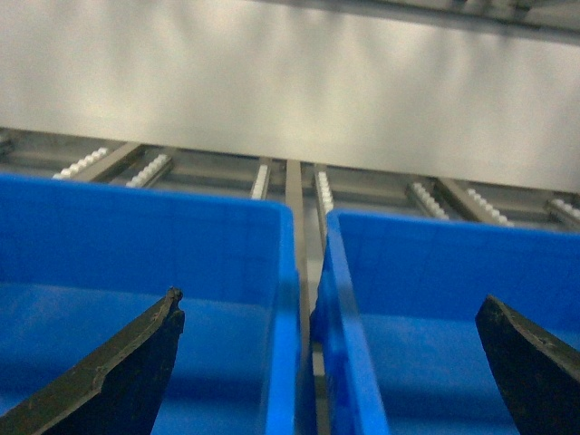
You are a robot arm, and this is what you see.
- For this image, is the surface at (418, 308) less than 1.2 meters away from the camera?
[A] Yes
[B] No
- A
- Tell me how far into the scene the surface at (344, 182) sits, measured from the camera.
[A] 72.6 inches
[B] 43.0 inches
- B
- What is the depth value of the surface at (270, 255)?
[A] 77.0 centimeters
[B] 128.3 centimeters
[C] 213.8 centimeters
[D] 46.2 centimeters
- D
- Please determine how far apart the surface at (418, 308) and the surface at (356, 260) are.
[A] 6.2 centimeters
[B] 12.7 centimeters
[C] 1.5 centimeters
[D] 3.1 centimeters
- B
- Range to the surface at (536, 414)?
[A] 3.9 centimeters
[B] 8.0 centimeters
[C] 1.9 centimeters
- B
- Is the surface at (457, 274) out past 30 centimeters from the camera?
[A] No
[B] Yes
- B
